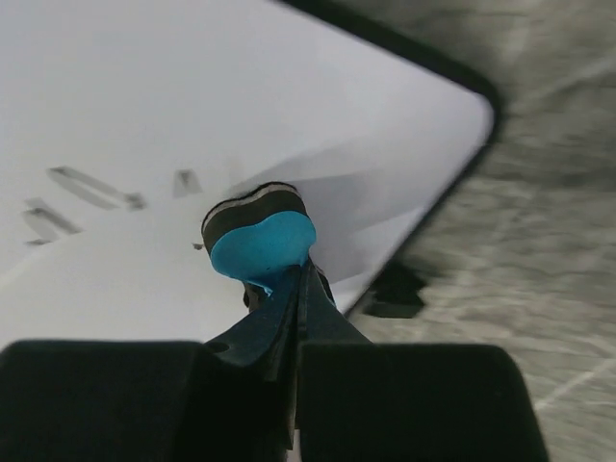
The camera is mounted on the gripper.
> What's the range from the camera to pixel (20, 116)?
About 10.9 centimeters
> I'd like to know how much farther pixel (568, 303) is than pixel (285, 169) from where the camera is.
About 3.1 centimeters
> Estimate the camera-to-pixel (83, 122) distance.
About 11.3 centimeters
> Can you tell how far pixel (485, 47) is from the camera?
About 12.4 centimeters
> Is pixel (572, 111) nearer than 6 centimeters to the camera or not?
No
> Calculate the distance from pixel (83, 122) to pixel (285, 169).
About 6.5 centimeters
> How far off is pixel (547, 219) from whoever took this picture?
About 14.9 centimeters
